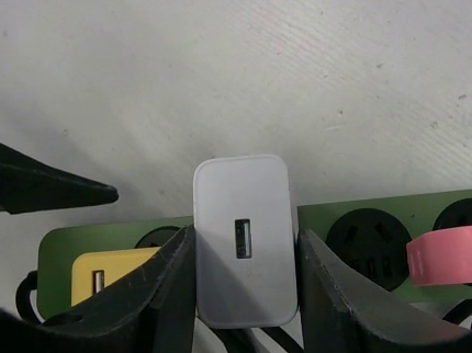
Pick the yellow USB plug as your reference: is the white adapter to the left or to the right in the frame? Format: JSON
=> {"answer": "right"}
With respect to the image's vertical axis, is the yellow USB plug displaced down or up from the white adapter? Format: JSON
=> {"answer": "down"}
